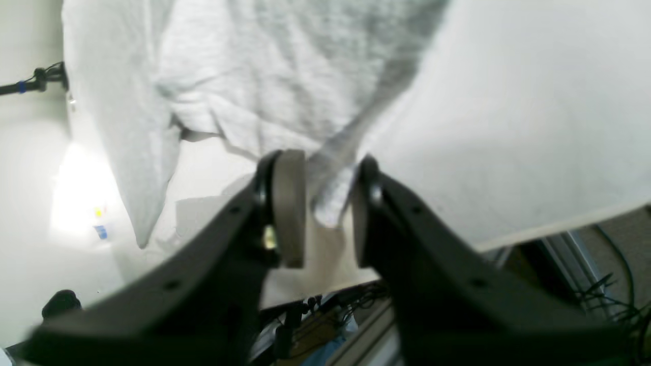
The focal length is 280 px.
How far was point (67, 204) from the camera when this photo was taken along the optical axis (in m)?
0.864

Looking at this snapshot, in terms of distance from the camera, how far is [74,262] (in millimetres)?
842

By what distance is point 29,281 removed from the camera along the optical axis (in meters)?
0.795

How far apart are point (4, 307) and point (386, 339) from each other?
110.0 cm

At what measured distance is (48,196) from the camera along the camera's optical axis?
0.859 meters

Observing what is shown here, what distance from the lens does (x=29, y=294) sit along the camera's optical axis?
0.790 metres

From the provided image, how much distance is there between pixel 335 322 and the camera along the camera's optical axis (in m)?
1.418

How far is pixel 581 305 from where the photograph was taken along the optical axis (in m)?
0.669

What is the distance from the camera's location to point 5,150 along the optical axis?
845 millimetres

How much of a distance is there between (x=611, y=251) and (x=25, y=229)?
5.207 ft

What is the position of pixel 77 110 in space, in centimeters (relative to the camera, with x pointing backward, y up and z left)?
(-75.9, 20.1, 68.5)

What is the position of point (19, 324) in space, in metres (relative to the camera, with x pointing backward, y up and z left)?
(-0.772, -0.402, 0.873)

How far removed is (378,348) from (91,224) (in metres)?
0.993

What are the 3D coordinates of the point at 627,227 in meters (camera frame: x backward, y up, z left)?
(-0.624, -0.101, -0.687)

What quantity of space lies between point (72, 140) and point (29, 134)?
0.125 meters

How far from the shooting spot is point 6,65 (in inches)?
30.25

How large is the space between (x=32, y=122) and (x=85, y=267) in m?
0.511

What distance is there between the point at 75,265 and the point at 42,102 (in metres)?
0.560
